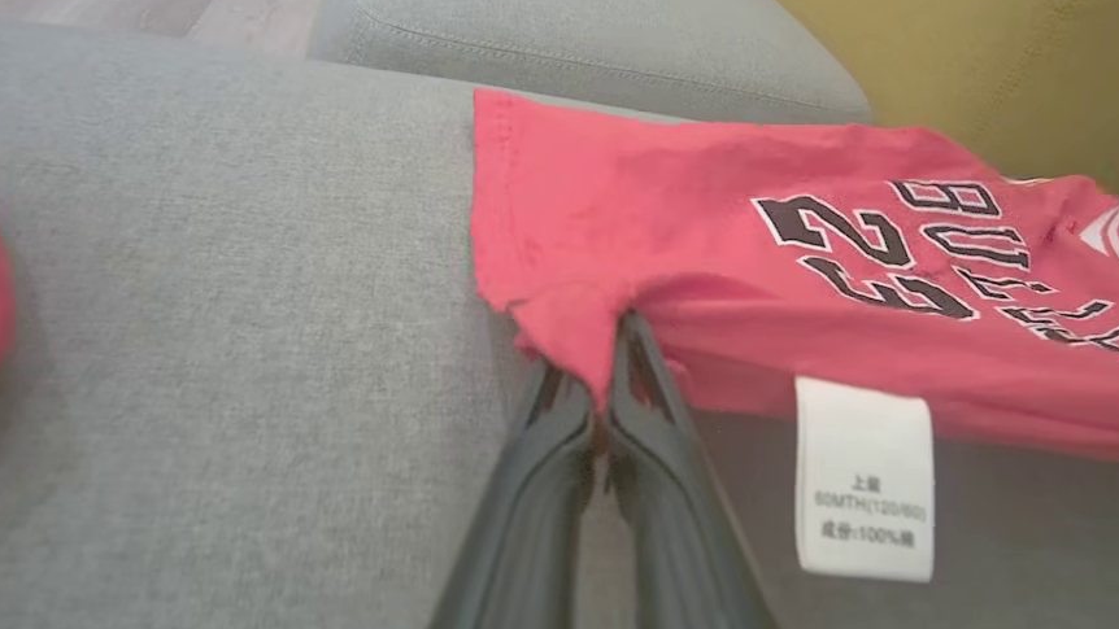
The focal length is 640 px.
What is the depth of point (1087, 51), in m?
0.574
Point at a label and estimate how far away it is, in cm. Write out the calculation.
Pixel: (865, 514)
Edge pixels: (865, 389), (865, 576)
Size in pixels = 576 − 389 = 187 px
Real size ≈ 3.2 cm
Depth = focal length × real size / size in pixels = 640 × 3.2 / 187 = 11.0 cm
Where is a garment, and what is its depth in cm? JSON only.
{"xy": [824, 250], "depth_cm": 28.6}
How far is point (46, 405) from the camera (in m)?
0.158
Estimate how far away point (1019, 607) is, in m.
0.187
